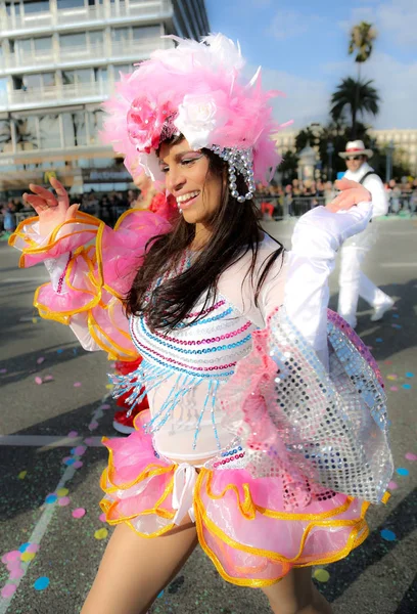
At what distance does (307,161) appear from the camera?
23.2m

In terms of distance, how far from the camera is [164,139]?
1.48m

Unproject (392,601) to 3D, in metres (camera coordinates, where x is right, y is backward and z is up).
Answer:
(0.72, -1.96, -1.14)

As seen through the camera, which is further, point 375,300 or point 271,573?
point 375,300

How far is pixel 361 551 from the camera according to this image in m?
2.23

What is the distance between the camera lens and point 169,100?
1.42 m

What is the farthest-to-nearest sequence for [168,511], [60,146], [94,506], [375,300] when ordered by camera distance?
[60,146], [375,300], [94,506], [168,511]

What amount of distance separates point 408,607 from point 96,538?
1.35 meters

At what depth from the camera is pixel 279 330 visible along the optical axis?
43.1 inches

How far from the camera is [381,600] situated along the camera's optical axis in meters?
1.96

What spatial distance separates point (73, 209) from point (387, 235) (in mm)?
13212

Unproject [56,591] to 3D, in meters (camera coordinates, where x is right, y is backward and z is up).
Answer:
(-0.62, -2.05, -1.16)

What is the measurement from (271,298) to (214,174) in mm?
420

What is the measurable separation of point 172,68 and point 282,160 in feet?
1.54

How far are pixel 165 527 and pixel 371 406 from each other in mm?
635

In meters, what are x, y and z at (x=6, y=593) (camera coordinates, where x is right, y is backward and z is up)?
(-0.82, -2.04, -1.16)

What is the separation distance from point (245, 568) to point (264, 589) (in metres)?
0.17

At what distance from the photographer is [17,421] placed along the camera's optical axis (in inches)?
141

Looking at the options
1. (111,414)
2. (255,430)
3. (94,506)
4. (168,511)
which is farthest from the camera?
(111,414)

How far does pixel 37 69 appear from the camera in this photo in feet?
134

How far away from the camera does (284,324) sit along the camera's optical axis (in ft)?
3.59

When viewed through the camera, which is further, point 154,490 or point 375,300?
point 375,300
